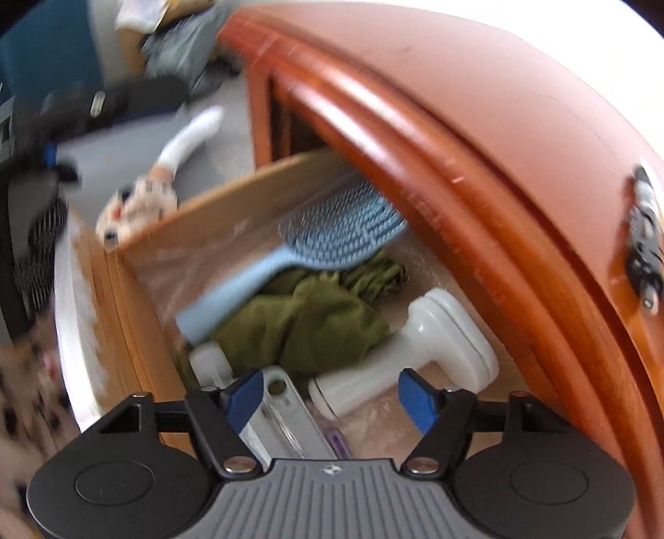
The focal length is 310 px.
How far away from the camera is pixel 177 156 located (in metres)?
0.609

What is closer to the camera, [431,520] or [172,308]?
[431,520]

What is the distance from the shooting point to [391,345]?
0.209 metres

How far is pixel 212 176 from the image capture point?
650mm

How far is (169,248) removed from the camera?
225mm

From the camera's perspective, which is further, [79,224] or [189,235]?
[189,235]

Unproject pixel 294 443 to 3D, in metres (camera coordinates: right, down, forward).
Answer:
(-0.027, 0.099, 0.191)

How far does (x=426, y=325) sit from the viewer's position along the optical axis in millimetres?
207

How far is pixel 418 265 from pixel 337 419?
0.139m

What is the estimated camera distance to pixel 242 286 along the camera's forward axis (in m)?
0.223

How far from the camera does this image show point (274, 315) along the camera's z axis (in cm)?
20.9

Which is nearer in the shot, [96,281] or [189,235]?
[96,281]

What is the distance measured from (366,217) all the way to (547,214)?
0.189m

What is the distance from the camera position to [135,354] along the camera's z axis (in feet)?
0.523

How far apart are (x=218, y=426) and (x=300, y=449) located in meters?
0.140

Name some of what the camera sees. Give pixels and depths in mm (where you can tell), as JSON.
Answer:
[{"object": "green cloth", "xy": [307, 319], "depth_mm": 203}, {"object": "hairbrush", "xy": [299, 248], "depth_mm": 240}, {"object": "open drawer", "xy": [136, 290], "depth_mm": 201}, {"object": "clear bottle", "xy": [211, 366]}]

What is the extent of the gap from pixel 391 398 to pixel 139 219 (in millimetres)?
524

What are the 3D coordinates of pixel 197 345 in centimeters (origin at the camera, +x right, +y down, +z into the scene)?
(-10.0, 3.5, 20.8)
